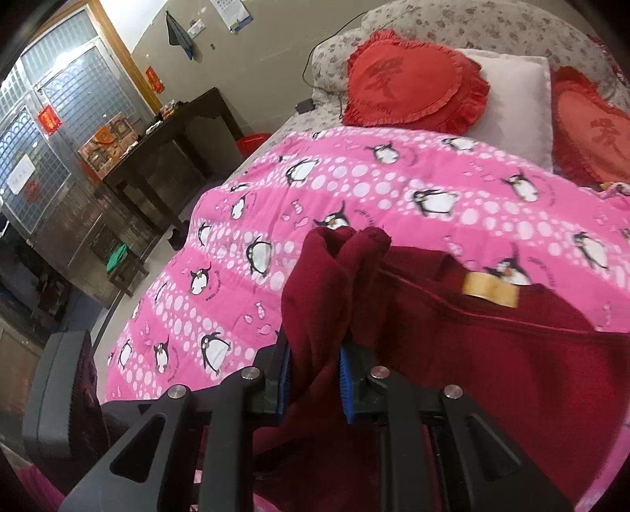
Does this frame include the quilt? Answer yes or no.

yes

